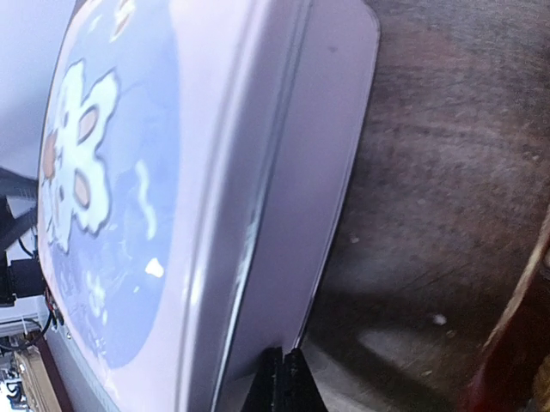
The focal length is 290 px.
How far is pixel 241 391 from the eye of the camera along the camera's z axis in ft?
0.249

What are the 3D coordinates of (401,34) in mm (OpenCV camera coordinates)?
(43, -59, 84)

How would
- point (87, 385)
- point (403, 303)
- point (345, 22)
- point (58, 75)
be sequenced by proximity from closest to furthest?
1. point (345, 22)
2. point (403, 303)
3. point (58, 75)
4. point (87, 385)

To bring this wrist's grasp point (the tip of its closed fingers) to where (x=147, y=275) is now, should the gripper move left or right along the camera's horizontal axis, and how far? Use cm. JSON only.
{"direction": "left", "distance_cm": 3.2}

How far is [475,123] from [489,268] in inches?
1.76

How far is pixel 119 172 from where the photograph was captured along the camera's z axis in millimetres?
67

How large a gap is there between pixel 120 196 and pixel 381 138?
0.080 m

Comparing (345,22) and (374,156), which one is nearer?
(345,22)

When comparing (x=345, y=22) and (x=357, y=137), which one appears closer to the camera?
(x=345, y=22)

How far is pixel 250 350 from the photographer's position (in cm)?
7.3

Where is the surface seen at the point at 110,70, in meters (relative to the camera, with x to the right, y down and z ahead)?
(-0.052, -0.042, 0.074)

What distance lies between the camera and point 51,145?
118mm

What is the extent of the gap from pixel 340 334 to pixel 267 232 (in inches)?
2.43

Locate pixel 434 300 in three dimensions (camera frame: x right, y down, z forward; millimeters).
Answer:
(50, 31, 81)

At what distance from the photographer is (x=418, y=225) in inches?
3.34

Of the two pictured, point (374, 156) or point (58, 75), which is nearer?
point (374, 156)

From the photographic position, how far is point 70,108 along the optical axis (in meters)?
0.097

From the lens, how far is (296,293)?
85 mm

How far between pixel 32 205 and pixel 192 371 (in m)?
0.200

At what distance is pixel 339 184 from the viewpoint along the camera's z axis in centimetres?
8.8

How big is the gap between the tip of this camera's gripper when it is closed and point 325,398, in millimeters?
35

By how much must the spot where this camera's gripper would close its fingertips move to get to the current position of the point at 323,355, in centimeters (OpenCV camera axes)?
(1.6, 0.6, 1.2)

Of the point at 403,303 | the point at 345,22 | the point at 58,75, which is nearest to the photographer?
the point at 345,22

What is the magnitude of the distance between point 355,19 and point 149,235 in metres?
0.078

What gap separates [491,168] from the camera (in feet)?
0.233

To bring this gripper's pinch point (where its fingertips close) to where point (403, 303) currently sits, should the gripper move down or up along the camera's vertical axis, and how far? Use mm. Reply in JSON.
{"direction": "up", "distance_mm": 22}

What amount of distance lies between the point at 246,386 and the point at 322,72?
0.296 ft
